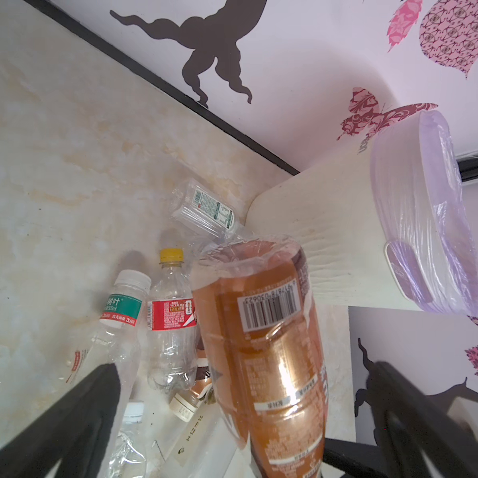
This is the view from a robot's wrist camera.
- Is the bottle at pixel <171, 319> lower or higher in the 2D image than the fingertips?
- The bottle at pixel <171, 319> is higher in the 2D image.
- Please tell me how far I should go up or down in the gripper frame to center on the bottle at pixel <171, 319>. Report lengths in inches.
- The up/down offset of the bottle at pixel <171, 319> from the tool axis, in the gripper's frame, is 5.7 inches down.
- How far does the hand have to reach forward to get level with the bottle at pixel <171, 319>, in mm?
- Close to 176 millimetres.
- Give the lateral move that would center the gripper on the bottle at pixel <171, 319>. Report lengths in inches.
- Roughly 3.1 inches to the left for the bottle at pixel <171, 319>.
